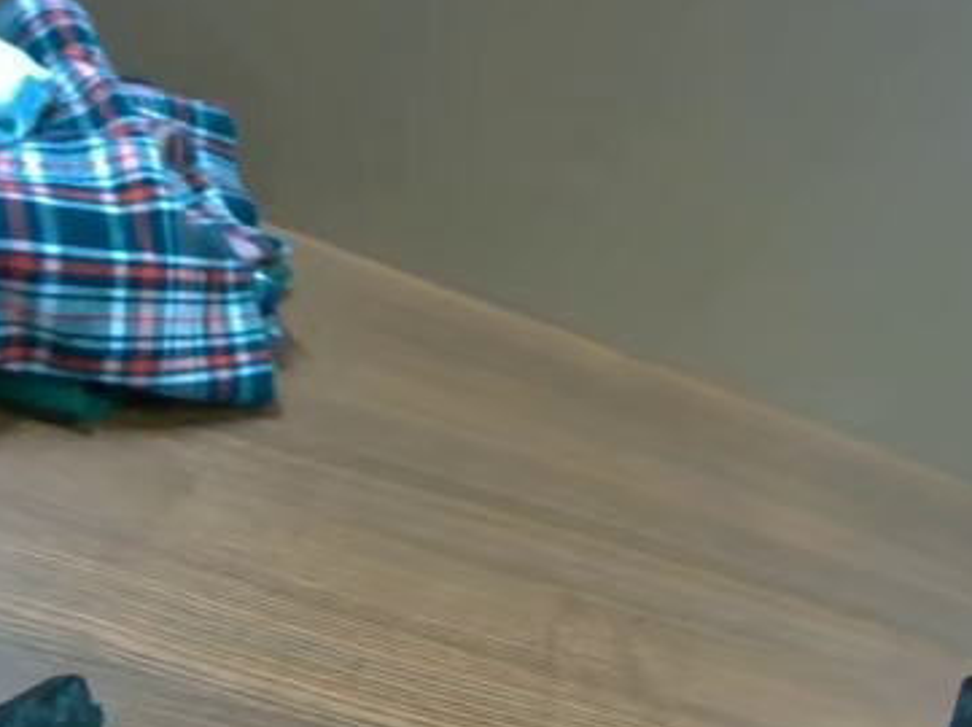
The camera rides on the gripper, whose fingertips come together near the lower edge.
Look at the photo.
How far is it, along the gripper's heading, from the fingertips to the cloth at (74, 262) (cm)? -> 25.9 centimeters.
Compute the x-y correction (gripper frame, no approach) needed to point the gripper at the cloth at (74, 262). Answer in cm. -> Left by 17.9 centimeters, then down by 2.5 centimeters.
